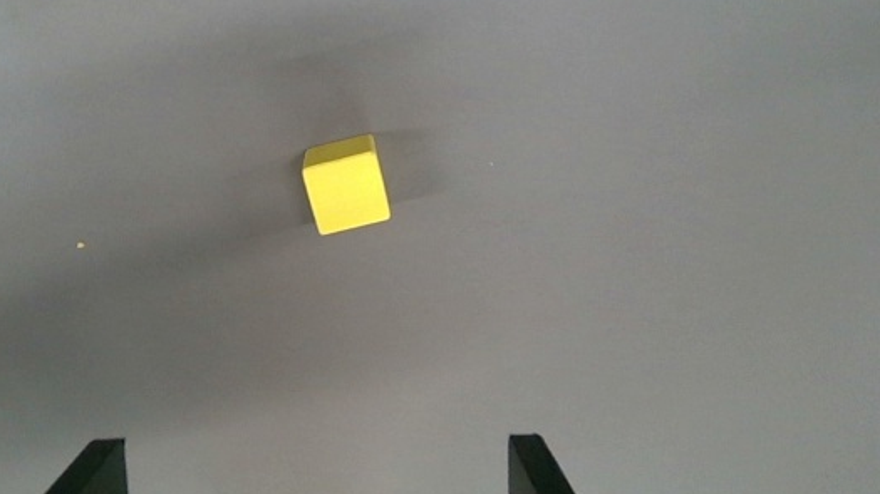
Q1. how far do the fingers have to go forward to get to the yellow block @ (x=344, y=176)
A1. around 26.1 centimeters

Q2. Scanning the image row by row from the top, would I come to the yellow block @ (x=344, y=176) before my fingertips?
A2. yes

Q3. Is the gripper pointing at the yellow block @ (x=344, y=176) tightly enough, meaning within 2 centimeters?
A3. no

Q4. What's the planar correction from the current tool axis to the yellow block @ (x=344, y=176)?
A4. 0.3 centimeters to the right, 5.3 centimeters up

